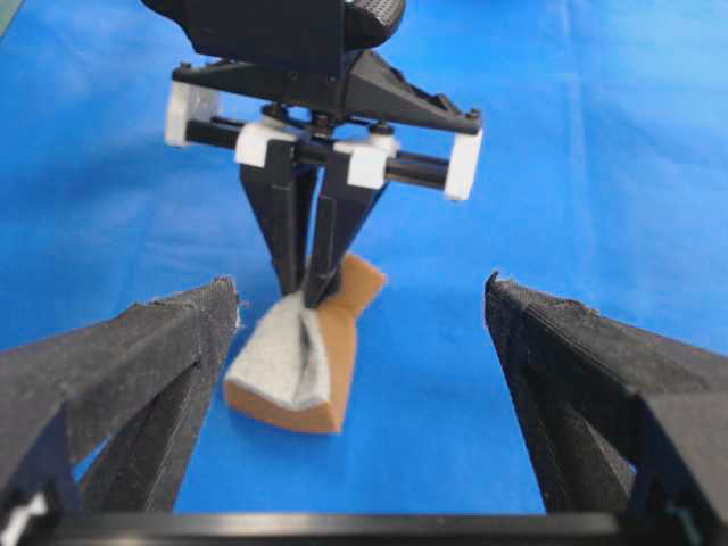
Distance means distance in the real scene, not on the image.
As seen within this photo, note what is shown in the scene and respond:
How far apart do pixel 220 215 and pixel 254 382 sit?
14.2cm

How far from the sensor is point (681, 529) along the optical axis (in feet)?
0.27

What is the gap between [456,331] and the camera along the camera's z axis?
37.3 cm

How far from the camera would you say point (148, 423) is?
13.5 cm

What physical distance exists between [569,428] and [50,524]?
0.290ft

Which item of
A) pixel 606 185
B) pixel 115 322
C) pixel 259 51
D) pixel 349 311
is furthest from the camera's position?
pixel 606 185

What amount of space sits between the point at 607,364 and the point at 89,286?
13.46 inches

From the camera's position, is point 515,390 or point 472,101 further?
point 472,101

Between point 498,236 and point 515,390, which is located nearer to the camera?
point 515,390

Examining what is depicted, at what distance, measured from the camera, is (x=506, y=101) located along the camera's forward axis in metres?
0.49

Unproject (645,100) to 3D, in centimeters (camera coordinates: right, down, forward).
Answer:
(20.1, -11.5, 49.3)

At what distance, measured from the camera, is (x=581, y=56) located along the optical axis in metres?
0.52

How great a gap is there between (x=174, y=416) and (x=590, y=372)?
0.248 feet

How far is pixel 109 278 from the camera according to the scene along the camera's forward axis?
398mm

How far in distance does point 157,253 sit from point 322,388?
0.15 metres

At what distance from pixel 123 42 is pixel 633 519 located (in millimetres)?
531

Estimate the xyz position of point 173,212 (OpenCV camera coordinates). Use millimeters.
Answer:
(-106, -33, 430)

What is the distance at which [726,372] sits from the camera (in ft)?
0.33

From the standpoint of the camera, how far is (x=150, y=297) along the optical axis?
15.34 inches

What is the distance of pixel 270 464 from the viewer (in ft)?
1.08

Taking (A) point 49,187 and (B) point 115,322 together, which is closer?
(B) point 115,322

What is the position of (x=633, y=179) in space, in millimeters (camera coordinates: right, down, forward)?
(174, -55, 446)

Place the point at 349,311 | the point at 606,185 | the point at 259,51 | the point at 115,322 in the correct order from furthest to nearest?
the point at 606,185
the point at 349,311
the point at 259,51
the point at 115,322
